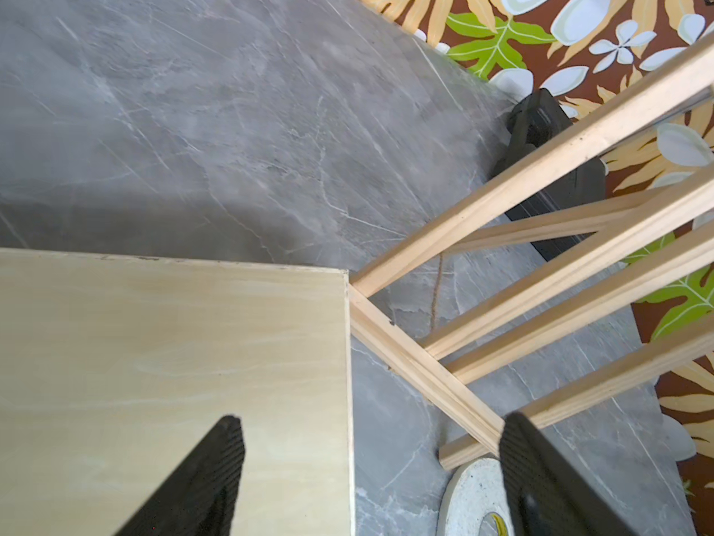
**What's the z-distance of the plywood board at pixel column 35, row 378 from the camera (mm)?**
144 millimetres

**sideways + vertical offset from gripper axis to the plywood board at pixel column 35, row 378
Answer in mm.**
Left 129 millimetres / down 26 millimetres

